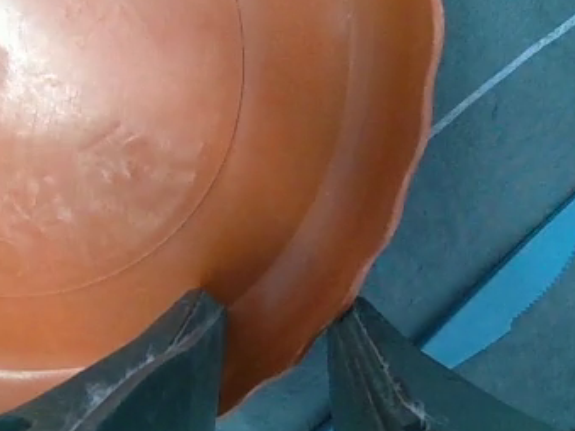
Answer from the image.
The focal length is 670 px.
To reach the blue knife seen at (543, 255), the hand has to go right.
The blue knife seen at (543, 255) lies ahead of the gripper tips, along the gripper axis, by 0.8 centimeters.
